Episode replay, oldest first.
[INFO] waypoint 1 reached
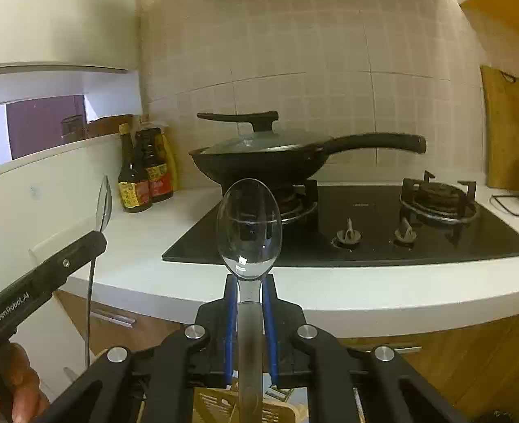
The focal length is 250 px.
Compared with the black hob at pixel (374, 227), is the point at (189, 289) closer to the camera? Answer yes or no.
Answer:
yes
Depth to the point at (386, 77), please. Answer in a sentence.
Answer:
The camera's distance to the point at (386, 77) comes out to 25.4 inches.
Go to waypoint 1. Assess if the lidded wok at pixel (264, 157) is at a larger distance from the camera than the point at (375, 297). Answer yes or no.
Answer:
yes
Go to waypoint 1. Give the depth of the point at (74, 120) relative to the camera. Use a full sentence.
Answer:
Along the camera's viewing axis, the point at (74, 120) is 24.7 inches out.
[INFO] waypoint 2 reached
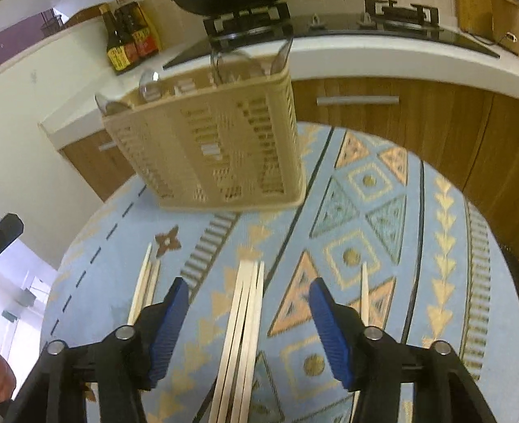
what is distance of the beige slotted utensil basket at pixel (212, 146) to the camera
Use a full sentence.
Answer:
In this image, the depth of the beige slotted utensil basket at pixel (212, 146) is roughly 8.5 inches.
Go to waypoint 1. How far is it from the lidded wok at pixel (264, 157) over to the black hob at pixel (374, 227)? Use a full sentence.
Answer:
In the real scene, the lidded wok at pixel (264, 157) and the black hob at pixel (374, 227) are separated by 9.5 inches, point to point.
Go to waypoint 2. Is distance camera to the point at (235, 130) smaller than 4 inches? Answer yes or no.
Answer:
no
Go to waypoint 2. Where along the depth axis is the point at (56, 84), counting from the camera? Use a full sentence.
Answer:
The point at (56, 84) appears at a camera distance of 17.9 inches.
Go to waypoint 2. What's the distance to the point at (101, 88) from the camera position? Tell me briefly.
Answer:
The point at (101, 88) sits 24.2 inches from the camera.
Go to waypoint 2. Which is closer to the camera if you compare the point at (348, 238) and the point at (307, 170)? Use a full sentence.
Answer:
Depth-wise, of the point at (348, 238) and the point at (307, 170), the nearer is the point at (348, 238).
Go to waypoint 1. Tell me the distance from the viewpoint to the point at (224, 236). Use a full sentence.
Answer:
The estimated depth of the point at (224, 236) from the camera is 5.5 inches.
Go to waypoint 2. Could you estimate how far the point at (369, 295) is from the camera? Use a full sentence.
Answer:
The camera is separated from the point at (369, 295) by 7.5 inches.
